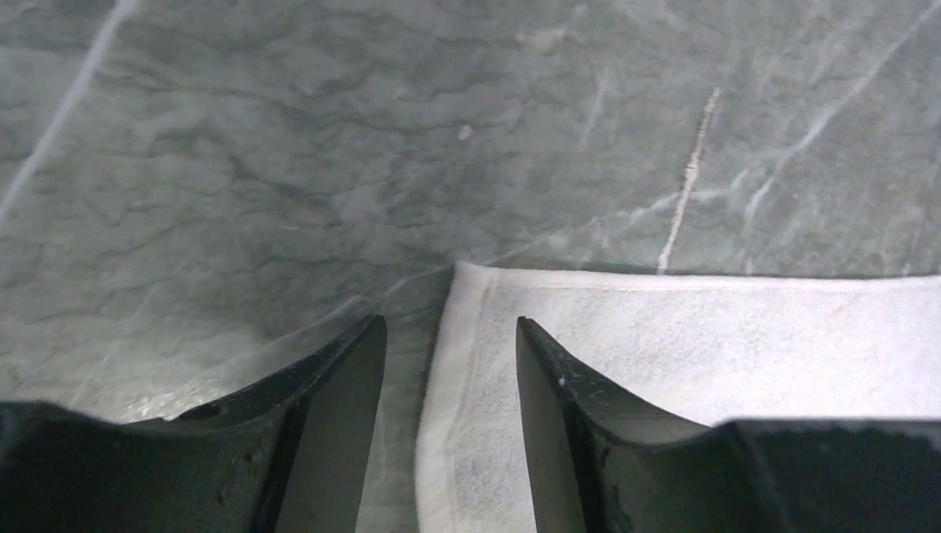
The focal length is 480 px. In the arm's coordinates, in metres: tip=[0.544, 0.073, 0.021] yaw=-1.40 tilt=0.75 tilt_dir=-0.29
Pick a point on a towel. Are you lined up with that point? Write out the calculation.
Towel: at (727, 349)
Going straight down, the gripper lands at: (437, 313)
Gap right in the picture: about 0.145 m
Gap up in the picture: about -0.035 m
Picture right, in the arm's axes = (cos(yaw), sin(yaw)) = (cos(-1.40), sin(-1.40)) = (0.170, -0.985)
Picture up, in the arm's axes = (-sin(yaw), cos(yaw)) = (0.985, 0.170)
Move = gap right * picture right + gap up * picture up = 0.145 * (0.170, -0.985) + (-0.035) * (0.985, 0.170) = (-0.010, -0.149) m
Target = tip + move = (0.544, 0.073) + (-0.010, -0.149) = (0.534, -0.076) m
Length of the move = sqrt((-0.010)^2 + (-0.149)^2) = 0.149 m
Lined up (within 0.02 m)? 0.149 >= 0.02, so no
